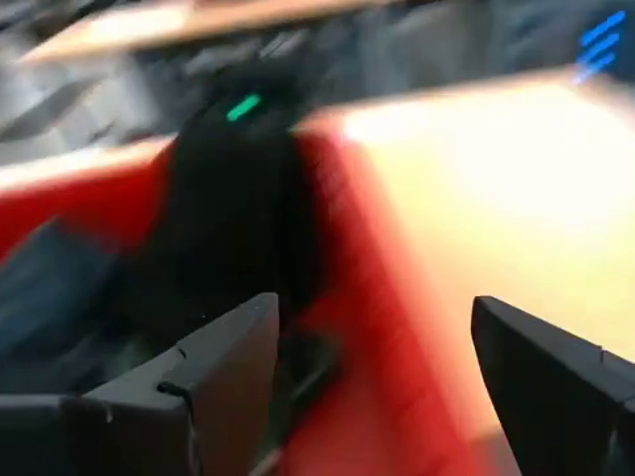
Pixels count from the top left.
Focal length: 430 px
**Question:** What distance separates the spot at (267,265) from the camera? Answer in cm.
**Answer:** 43.1 cm

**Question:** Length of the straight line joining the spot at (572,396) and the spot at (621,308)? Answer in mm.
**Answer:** 495 mm

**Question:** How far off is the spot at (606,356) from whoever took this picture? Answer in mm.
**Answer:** 70 mm

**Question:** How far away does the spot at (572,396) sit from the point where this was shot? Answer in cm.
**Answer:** 6.7 cm

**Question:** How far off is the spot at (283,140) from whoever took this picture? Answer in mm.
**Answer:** 403 mm

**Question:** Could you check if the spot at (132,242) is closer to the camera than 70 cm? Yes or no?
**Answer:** yes

